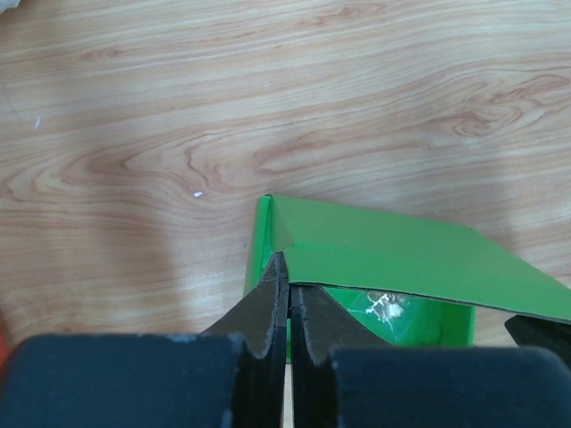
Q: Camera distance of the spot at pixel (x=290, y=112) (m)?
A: 0.243 m.
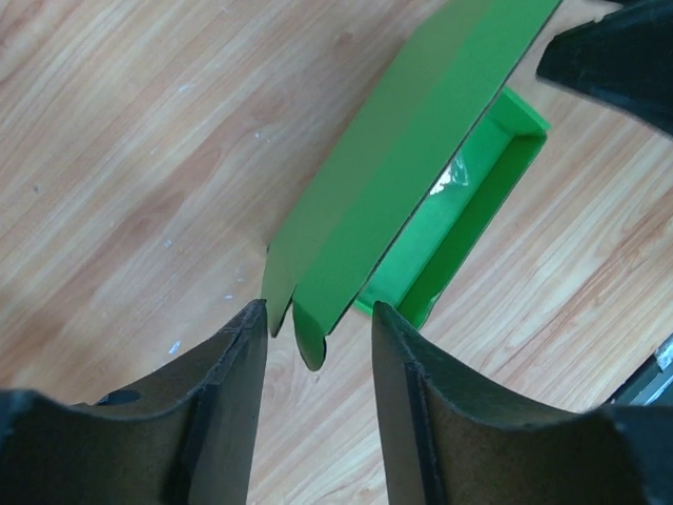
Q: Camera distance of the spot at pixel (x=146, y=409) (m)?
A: 0.063 m.
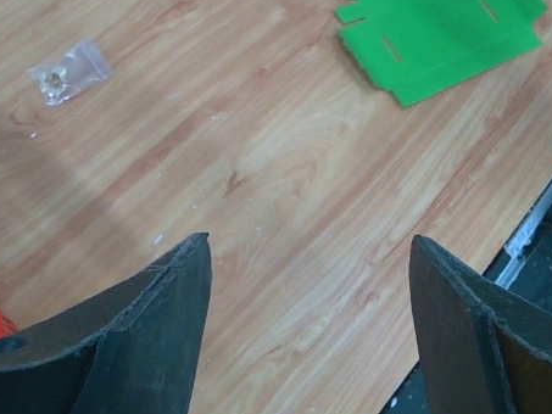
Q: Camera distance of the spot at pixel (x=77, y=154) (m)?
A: 0.438 m.
